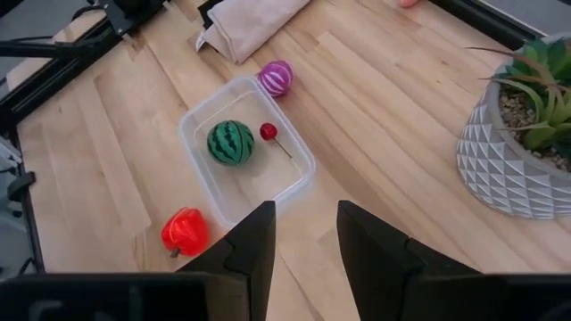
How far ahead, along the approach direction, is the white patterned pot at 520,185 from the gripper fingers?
11.7 cm.
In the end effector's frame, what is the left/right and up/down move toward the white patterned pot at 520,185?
Right: 18.2 cm; down: 4.4 cm.
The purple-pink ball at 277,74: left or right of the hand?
Left.
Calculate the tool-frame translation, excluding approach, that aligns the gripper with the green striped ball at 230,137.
Left: 7.9 cm; down: 4.2 cm.
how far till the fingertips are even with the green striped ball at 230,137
25.7 cm.
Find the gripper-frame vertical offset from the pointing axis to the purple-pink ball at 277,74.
Up: 3.0 cm.
